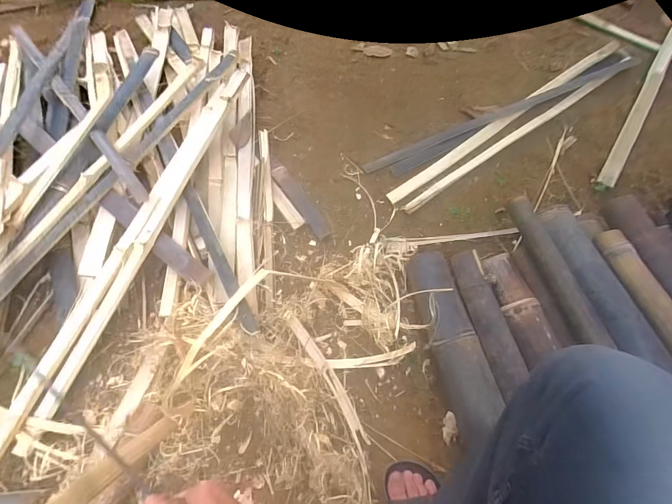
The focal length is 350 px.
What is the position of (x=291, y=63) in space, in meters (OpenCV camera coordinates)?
(-0.139, -0.591, 1.090)

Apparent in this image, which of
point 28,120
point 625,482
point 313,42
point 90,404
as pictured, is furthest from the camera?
point 313,42

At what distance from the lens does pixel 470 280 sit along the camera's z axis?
691 millimetres

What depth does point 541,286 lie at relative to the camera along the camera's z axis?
0.689 m

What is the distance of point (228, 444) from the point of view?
2.097 feet

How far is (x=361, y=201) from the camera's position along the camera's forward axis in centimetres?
88.8

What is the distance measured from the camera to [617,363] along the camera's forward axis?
32.3 cm

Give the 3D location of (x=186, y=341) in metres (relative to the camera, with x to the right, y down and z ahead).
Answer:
(-0.287, 0.171, 0.669)

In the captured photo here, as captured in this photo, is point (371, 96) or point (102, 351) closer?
point (102, 351)

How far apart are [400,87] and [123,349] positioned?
1005mm

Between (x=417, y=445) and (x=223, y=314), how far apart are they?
43.1cm

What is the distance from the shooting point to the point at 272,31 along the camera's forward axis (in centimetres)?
112.8

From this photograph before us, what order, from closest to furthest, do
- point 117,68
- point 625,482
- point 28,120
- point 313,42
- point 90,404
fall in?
point 625,482 < point 90,404 < point 28,120 < point 117,68 < point 313,42

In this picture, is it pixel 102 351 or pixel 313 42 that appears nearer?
pixel 102 351

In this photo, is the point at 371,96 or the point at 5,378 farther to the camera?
the point at 371,96

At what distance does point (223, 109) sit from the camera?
837 millimetres

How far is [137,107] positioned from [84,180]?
10.13 inches

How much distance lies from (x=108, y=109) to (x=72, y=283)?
41.6 cm

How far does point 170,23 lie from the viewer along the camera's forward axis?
1.071 metres

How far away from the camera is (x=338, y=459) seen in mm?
588

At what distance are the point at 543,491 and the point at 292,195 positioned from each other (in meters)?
0.733

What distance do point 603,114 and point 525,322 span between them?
773 millimetres

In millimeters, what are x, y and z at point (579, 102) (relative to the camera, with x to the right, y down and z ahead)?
(725, -445, 1036)
